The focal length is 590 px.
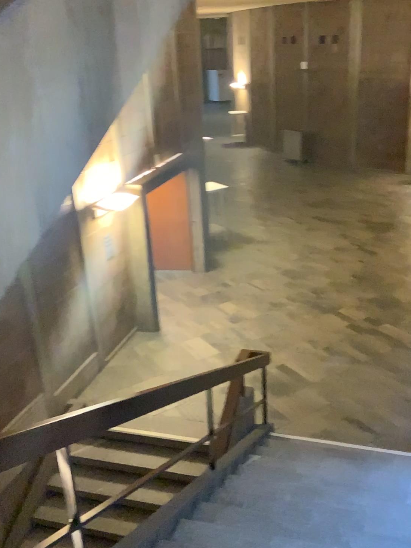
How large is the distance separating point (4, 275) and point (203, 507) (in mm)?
2307

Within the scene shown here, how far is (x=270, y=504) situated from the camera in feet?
12.9

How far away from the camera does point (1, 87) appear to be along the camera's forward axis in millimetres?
2141

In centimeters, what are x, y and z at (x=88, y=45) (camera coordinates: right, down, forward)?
(-54, -105, 276)

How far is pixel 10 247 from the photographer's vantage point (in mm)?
2248

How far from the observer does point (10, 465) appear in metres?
2.00

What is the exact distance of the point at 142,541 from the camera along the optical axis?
3064 mm

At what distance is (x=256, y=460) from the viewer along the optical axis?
4.89 metres

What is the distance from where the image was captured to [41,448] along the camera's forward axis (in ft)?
7.13

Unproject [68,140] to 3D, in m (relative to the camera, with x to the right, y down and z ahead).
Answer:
(-0.59, -0.58, 2.63)

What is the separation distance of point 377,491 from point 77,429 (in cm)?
283

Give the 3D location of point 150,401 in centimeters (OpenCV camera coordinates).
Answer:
(-28, 64, 299)

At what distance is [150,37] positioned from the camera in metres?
3.28

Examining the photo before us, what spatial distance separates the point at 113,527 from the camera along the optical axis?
303 centimetres
